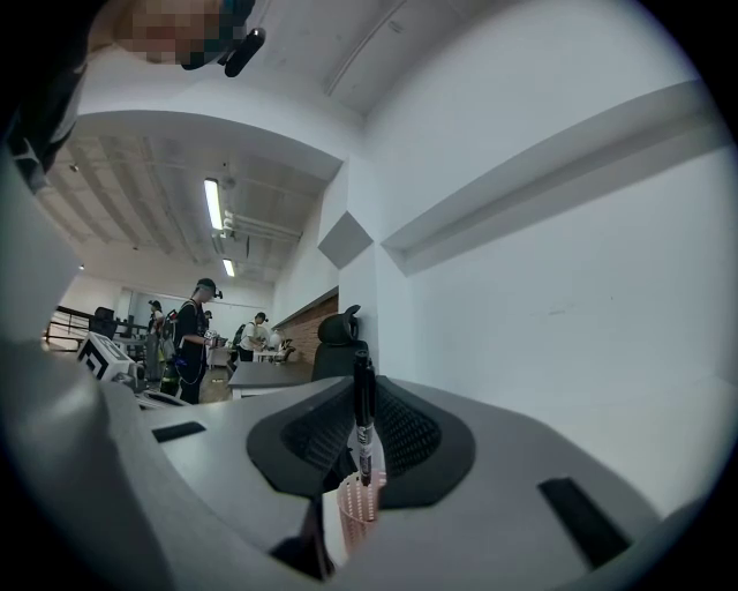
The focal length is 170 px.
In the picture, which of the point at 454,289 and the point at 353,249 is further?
the point at 353,249

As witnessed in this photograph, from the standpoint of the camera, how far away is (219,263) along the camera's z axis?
463.5 centimetres

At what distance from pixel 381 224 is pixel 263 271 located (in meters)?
5.208

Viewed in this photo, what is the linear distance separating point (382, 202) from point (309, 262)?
1.499m

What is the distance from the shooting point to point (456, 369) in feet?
1.970

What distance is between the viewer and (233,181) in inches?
68.67

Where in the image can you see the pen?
(363, 404)

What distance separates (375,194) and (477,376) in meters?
1.034

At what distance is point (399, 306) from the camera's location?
810mm

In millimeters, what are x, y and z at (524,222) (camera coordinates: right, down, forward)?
(526, -239, 455)

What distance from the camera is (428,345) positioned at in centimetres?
72.5

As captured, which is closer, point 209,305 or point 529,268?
point 529,268

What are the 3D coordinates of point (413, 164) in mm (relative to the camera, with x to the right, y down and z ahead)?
(210, -616, 717)

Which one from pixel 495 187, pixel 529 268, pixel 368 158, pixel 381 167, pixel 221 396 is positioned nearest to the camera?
pixel 529 268

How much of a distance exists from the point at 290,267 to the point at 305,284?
1489 mm

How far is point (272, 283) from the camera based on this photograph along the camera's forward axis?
553.1cm

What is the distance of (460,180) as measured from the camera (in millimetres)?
506

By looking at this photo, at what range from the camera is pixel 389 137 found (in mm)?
933
